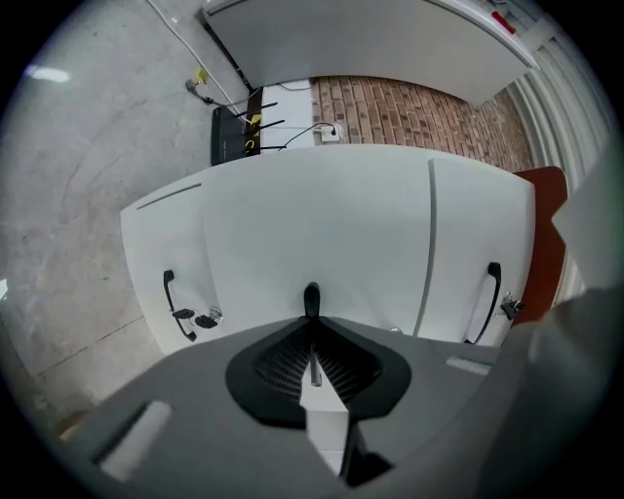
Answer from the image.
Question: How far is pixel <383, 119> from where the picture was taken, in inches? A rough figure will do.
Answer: 25 inches

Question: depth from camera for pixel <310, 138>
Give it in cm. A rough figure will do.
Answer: 69 centimetres

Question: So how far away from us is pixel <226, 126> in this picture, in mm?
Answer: 449 millimetres

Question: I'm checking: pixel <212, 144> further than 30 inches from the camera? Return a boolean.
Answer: False

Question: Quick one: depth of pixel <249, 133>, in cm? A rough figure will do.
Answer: 64 centimetres

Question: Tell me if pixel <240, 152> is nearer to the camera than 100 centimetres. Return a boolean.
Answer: True

